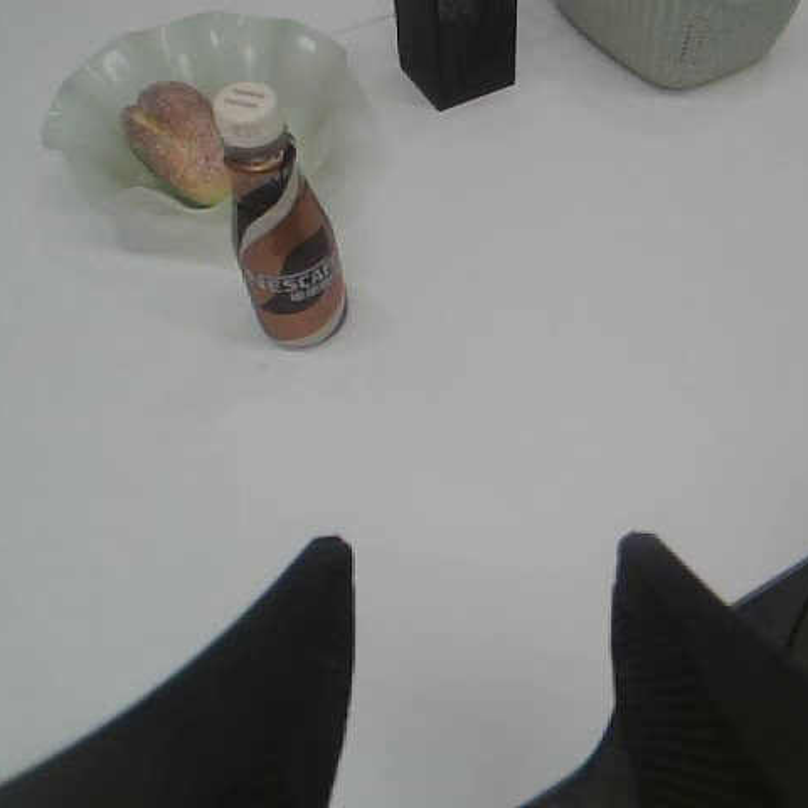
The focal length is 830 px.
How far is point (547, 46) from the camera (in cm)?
70.5
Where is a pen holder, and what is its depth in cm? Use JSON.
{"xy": [457, 42], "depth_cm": 62.2}
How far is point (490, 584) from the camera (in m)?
0.425
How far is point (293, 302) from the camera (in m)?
0.481
